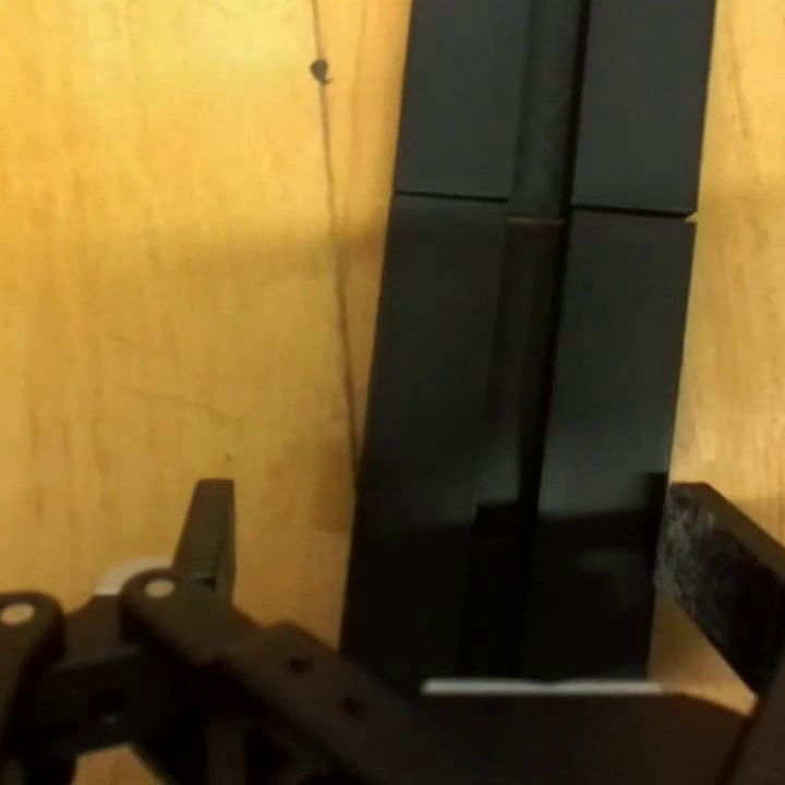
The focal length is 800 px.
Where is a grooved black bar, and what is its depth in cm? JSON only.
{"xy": [463, 72], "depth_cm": 18.1}
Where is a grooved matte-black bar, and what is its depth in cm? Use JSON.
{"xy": [648, 36], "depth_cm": 17.8}
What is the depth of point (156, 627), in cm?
10.4
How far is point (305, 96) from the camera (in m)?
0.190
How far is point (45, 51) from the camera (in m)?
0.198
